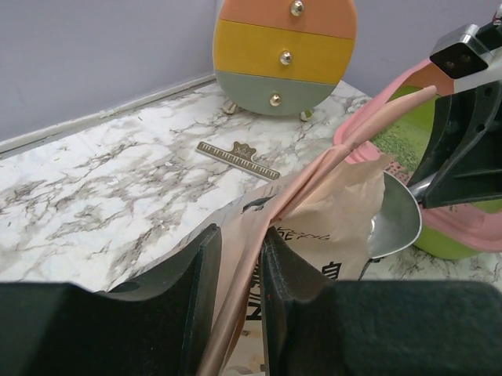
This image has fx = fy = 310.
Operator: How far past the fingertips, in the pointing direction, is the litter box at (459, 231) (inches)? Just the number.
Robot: 4.7
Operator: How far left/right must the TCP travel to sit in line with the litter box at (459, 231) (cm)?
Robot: right: 26.2
